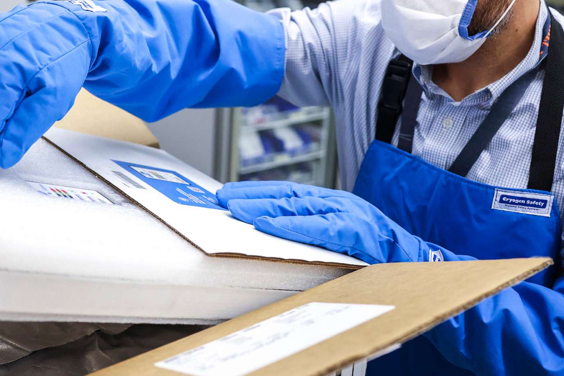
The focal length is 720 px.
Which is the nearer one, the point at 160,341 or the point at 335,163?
the point at 160,341

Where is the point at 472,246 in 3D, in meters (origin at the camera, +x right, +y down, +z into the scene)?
(0.29, 0.09, 1.13)

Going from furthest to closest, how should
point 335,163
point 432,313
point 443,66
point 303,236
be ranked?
point 335,163
point 443,66
point 303,236
point 432,313

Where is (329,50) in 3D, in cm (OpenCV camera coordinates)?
(9, -26, 135)

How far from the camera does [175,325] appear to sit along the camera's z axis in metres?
0.85

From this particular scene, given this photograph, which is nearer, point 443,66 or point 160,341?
point 160,341

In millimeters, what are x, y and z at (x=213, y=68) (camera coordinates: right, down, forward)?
(-115, -200, 1191)

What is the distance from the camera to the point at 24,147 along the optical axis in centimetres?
80

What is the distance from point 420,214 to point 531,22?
37 centimetres

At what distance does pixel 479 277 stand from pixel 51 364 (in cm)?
46

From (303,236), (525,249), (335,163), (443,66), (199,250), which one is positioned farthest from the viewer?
(335,163)

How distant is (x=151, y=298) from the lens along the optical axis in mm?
663

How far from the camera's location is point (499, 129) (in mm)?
1159

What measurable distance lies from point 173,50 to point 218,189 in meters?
0.29

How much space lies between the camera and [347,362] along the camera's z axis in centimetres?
53

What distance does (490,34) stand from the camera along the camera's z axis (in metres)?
1.18

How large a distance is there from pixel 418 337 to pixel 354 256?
33 cm

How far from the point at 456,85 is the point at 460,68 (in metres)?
0.03

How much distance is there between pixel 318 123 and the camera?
4.13 metres

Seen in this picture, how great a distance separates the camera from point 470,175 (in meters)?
1.17

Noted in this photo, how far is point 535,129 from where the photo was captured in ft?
3.70

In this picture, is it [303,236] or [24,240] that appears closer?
[24,240]

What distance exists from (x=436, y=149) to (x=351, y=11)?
0.33 m
